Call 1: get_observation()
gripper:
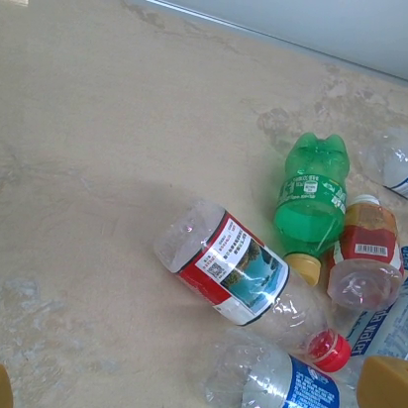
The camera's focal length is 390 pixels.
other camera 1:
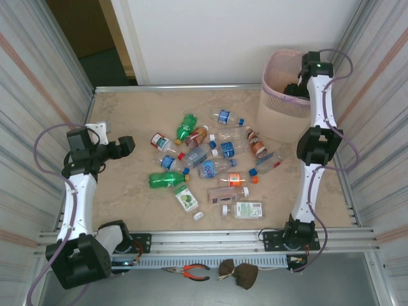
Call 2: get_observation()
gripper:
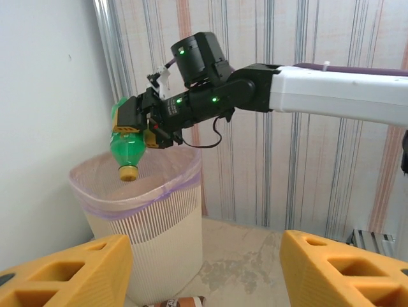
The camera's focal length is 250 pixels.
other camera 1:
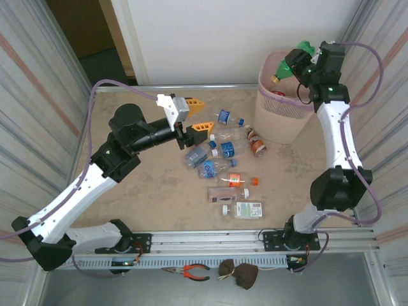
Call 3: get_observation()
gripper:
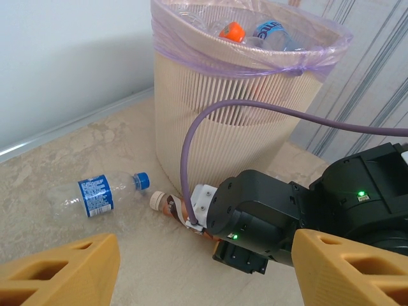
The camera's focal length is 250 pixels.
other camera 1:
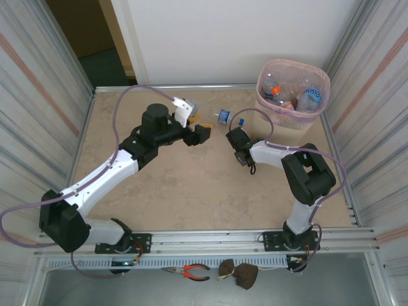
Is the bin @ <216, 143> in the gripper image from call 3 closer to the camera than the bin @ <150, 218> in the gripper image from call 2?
yes

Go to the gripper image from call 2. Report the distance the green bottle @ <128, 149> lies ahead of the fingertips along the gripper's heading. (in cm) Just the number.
31.2

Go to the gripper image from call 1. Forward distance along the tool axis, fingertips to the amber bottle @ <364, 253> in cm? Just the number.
21.5

